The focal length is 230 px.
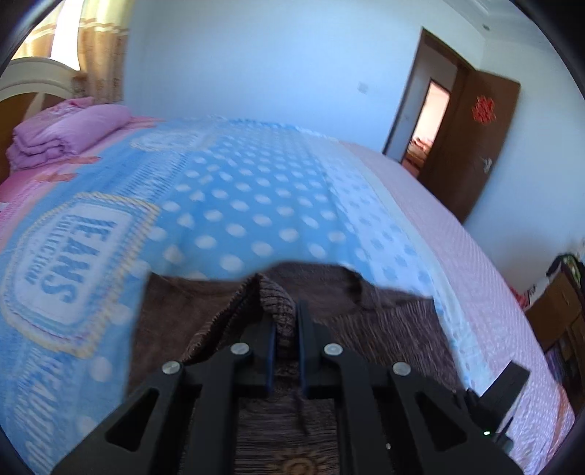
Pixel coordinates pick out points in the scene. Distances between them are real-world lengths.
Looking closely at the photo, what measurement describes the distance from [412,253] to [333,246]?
0.19m

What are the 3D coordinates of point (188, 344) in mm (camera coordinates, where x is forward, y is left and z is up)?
(194, 97, -95)

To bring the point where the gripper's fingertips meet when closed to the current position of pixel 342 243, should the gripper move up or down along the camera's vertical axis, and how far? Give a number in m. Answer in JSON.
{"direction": "up", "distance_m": 0.045}

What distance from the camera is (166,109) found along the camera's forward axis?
1.53 meters

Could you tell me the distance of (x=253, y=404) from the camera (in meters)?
0.17

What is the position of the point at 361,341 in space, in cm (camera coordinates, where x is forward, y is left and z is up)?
(23.4, -8.8, -10.7)

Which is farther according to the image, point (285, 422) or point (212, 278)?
point (212, 278)

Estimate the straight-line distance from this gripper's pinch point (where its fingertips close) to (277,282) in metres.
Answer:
0.15

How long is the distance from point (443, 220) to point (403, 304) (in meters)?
0.53

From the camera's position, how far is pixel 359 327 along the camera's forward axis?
0.25 m

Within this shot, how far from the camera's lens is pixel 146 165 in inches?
17.87

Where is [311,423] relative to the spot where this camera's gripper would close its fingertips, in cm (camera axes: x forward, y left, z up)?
(3.1, -2.4, -12.8)

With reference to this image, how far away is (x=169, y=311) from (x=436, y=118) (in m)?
4.84

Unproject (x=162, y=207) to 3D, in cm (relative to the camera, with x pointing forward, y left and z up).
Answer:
(34.6, 21.6, 7.3)

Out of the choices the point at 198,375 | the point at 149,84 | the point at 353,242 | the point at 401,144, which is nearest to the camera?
the point at 198,375

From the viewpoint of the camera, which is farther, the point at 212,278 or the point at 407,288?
the point at 407,288

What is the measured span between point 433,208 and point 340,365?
0.83 meters

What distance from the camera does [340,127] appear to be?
1836 mm

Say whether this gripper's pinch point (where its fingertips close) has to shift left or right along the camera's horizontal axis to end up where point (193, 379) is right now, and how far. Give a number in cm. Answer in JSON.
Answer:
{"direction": "left", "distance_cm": 3.0}

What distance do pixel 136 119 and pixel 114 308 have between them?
1204 millimetres

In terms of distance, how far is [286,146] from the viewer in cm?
75.9

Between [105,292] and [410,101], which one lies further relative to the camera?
[410,101]

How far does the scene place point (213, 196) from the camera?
0.41m

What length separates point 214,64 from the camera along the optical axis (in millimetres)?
1340

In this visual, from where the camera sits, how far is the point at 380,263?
0.36 metres

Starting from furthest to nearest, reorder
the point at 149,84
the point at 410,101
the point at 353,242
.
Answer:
the point at 410,101, the point at 149,84, the point at 353,242

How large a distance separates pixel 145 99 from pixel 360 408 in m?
2.37
